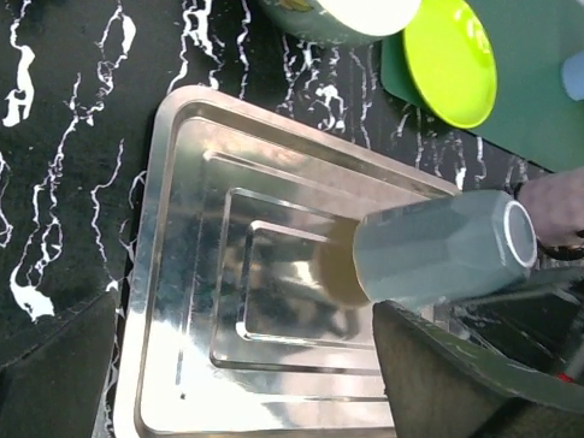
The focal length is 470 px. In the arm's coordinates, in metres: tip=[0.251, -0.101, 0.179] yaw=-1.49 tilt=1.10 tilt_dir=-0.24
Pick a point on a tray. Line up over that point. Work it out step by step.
Tray: pixel (248, 363)
Going straight down, the gripper lands at: (103, 308)
Gap right in the image ≈ 0.107 m
Gap up in the image ≈ -0.039 m
Image right, in the arm's axes = (cos(yaw), sin(yaw)) = (cos(-1.49), sin(-1.49)) = (0.081, -0.997)
Image up, in the arm's axes = (-sin(yaw), cos(yaw)) = (0.997, 0.081)
Move = gap right * image right + gap up * image up = 0.107 * (0.081, -0.997) + (-0.039) * (0.997, 0.081) = (-0.030, -0.110) m
Goal = tip + move = (0.251, -0.101) + (-0.030, -0.110) = (0.221, -0.211) m
Length of the move = sqrt((-0.030)^2 + (-0.110)^2) = 0.114 m
Lined up to begin with (within 0.02 m)? 0.114 >= 0.02, so no
